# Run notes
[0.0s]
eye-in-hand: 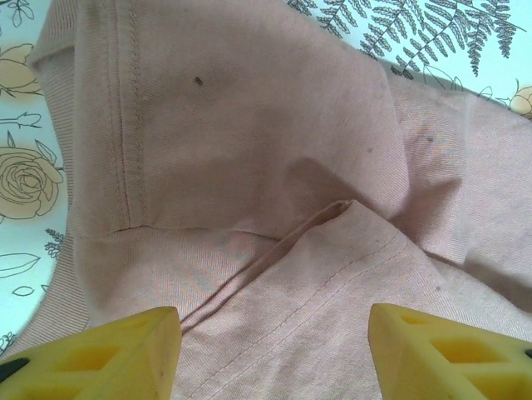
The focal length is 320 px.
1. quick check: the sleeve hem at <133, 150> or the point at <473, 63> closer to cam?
sleeve hem at <133, 150>
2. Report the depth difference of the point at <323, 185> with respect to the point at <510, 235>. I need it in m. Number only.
-0.038
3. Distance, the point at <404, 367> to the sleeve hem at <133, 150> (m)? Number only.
0.097
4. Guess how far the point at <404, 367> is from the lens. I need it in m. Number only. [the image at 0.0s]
0.071
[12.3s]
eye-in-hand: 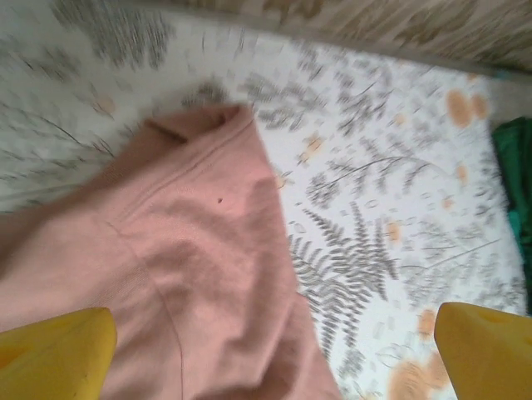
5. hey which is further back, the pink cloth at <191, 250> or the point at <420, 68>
point at <420, 68>
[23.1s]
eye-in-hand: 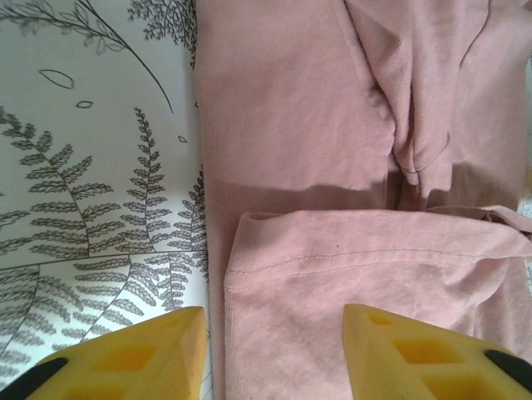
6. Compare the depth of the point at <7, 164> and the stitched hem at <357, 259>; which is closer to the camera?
point at <7, 164>
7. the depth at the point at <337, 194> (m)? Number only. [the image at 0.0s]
0.129
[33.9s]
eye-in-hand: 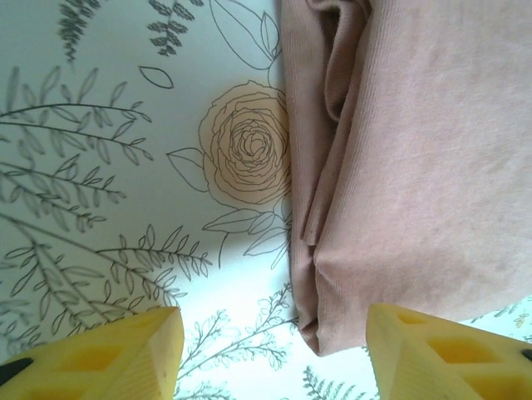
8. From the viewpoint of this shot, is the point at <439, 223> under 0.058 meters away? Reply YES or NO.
NO.
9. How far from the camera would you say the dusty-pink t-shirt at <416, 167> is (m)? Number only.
0.106
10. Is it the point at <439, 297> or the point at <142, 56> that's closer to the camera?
point at <142, 56>
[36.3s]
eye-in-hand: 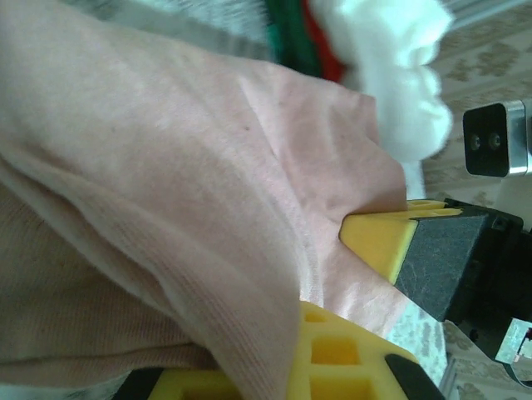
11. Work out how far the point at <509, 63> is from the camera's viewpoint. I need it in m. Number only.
0.628
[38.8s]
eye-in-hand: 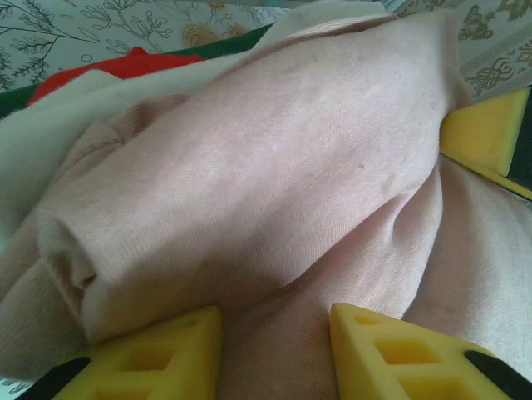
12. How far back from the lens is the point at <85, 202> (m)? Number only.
0.061
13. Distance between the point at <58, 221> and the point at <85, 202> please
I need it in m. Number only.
0.006
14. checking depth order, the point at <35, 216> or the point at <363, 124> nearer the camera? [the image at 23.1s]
point at <35, 216>
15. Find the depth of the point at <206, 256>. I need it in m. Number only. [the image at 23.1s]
0.123
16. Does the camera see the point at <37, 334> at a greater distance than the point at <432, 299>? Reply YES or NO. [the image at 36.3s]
NO.
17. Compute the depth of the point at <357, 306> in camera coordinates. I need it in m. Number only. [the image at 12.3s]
0.227
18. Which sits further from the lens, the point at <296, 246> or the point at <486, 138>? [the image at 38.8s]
point at <486, 138>
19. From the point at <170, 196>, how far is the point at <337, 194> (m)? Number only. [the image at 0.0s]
0.064
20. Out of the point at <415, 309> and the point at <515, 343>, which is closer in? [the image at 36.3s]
point at <515, 343>
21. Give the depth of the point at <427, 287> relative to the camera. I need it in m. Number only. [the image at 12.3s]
0.265
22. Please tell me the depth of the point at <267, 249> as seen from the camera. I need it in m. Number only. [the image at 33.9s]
0.113
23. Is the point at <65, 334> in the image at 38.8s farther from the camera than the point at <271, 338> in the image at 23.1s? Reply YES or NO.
NO.
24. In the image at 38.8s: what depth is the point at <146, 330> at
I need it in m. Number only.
0.075
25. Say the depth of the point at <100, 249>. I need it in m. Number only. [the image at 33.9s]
0.087
